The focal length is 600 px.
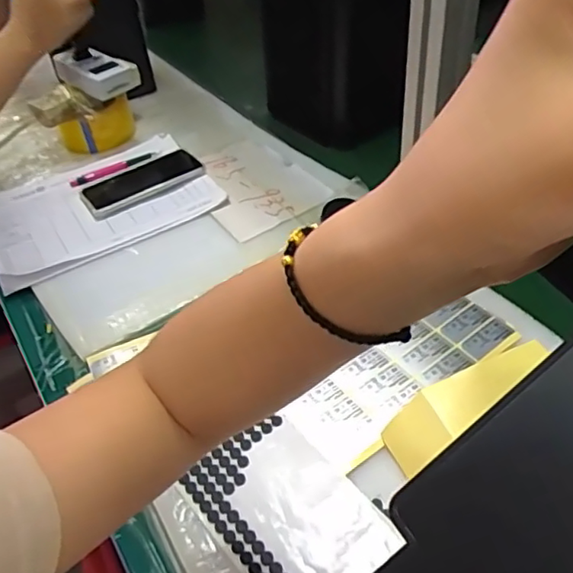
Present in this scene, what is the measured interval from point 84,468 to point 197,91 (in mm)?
874

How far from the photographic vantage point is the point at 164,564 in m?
0.46

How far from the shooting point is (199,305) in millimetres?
298

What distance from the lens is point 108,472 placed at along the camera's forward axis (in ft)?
1.01

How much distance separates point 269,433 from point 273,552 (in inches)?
4.05

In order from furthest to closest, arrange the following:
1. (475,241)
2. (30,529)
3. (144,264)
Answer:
(144,264) > (30,529) > (475,241)

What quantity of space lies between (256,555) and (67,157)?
0.72 m

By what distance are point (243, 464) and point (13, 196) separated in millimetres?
546

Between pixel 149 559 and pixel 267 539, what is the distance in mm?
93

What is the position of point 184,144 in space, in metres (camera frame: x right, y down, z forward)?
(-0.154, -0.213, 0.898)

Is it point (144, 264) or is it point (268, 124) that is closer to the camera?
point (144, 264)

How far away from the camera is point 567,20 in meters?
0.13

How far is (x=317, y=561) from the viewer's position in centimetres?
43.9

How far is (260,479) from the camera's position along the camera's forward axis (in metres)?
0.49

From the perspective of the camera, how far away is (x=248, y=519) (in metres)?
0.47

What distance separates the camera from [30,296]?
0.68m

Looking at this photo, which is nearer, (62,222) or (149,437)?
(149,437)

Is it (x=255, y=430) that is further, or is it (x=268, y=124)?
(x=268, y=124)

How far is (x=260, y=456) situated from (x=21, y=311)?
34.1 centimetres

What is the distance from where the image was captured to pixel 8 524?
25.5 cm

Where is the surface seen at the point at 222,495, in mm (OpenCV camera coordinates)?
(-52, 170, 487)

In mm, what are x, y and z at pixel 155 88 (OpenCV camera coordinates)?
(-234, -354, 1072)

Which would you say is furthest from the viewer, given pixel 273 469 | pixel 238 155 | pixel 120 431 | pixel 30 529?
pixel 238 155
